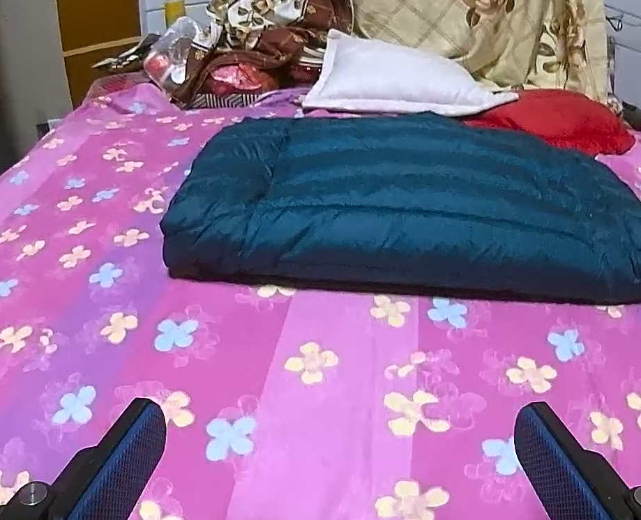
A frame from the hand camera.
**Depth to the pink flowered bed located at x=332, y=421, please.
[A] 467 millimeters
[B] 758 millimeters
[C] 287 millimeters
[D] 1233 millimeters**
[C]

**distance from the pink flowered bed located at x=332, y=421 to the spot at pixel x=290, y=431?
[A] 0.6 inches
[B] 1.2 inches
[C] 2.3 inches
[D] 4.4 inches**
[B]

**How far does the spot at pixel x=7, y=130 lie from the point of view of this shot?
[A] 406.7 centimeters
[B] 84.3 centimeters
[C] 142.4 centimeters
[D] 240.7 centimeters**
[C]

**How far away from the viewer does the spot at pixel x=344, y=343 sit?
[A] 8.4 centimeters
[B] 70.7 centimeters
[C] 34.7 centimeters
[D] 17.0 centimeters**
[C]

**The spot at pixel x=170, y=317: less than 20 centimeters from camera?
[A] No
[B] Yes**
[A]

